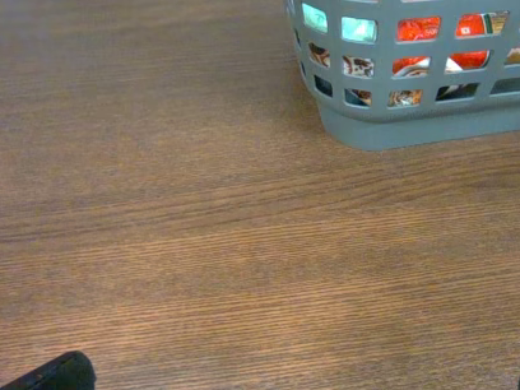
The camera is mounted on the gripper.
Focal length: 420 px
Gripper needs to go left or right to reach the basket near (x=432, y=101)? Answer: right
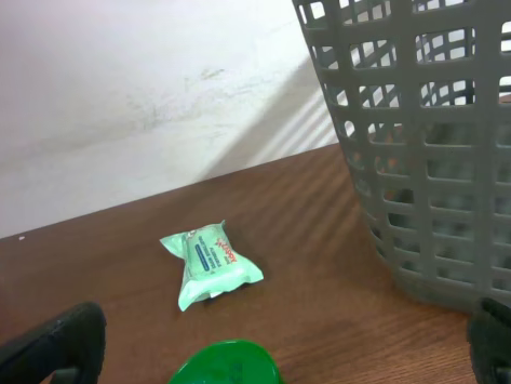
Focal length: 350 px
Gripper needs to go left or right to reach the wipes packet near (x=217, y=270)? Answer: left
